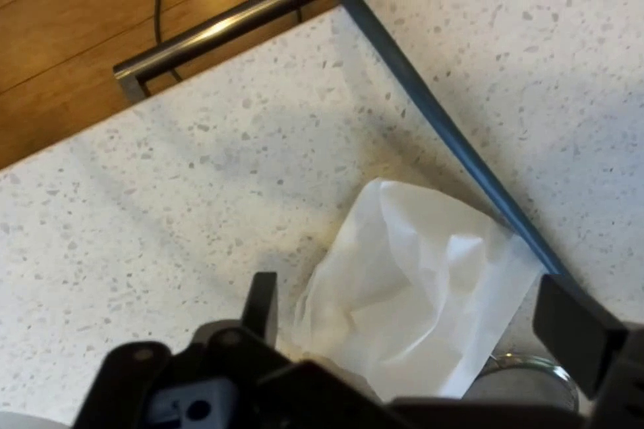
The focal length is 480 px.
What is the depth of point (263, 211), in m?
0.250
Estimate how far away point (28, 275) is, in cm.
25.1
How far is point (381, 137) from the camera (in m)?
0.242
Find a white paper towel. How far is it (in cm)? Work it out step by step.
Position in the image: (424, 275)
Opposite edges: (363, 376), (466, 205)
Size in pixels = √((466 - 363)² + (376 - 205)²) = 200 px
Real size ≈ 10.5 cm
Depth = focal length · real size / size in pixels = 480 · 10.5 / 200 = 25.2 cm
